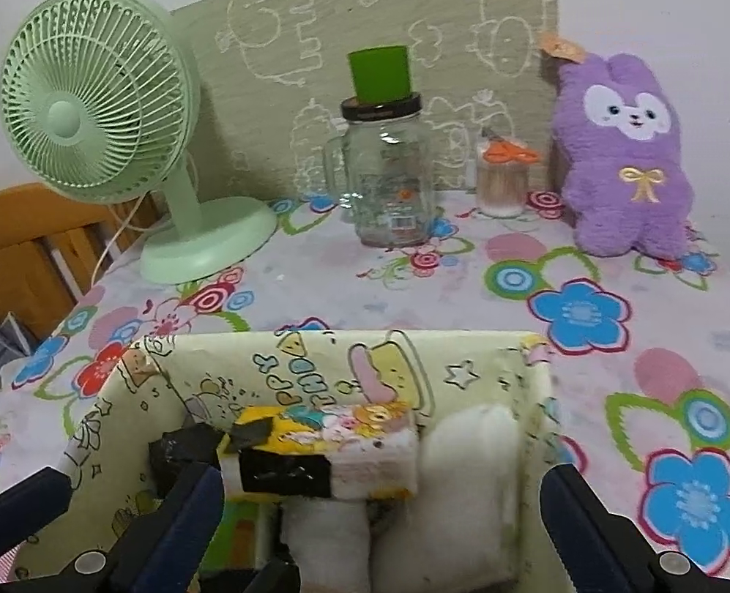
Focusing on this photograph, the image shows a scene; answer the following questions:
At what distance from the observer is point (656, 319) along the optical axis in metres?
0.300

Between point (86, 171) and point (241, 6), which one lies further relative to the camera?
point (241, 6)

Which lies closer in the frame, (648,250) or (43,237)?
(648,250)

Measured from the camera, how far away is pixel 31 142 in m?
0.327

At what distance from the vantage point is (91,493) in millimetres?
157

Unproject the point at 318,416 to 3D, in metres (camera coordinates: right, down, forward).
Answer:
(-0.019, 0.048, 0.176)

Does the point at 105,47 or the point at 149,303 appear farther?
the point at 149,303

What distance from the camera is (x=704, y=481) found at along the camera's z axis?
0.188m

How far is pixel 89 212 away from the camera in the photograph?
60.4 cm

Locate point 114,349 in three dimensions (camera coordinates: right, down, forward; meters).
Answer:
(-0.235, 0.044, 0.374)

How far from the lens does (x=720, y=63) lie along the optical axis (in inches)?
13.68

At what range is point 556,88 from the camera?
0.433m

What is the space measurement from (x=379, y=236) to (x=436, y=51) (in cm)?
22.3

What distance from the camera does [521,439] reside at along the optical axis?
6.03 inches

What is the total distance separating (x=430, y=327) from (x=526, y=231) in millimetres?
171

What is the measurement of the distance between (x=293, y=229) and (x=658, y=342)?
0.383 metres

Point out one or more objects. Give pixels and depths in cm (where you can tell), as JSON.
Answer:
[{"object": "green desk fan", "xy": [105, 118], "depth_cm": 30.6}, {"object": "yellow-wrapped tissue pack", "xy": [326, 439], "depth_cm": 15.8}, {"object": "purple plush rabbit", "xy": [627, 162], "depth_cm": 34.3}, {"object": "cream cartoon-print fabric basket", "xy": [539, 432], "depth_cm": 13.8}, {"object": "glass jar", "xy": [390, 182]}]

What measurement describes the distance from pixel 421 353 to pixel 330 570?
93 mm
